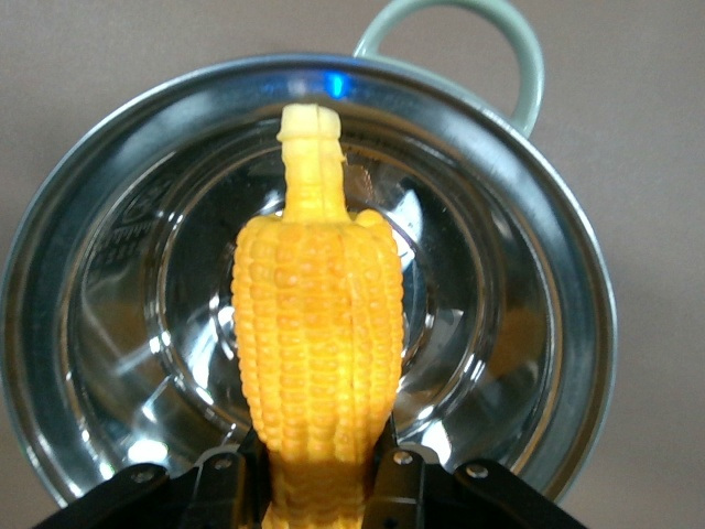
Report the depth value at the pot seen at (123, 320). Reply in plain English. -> Depth: 21.6 cm.
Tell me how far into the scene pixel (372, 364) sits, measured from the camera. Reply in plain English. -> Roughly 12.0 cm from the viewpoint.
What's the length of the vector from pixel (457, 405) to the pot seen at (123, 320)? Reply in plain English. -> Somewhere around 18.1 cm.
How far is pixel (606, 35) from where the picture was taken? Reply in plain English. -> 26.1 cm.
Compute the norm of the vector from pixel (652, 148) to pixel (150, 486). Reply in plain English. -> Roughly 32.7 cm.
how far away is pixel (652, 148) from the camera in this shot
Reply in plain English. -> I'd estimate 27.6 cm.
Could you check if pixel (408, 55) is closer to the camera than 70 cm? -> Yes
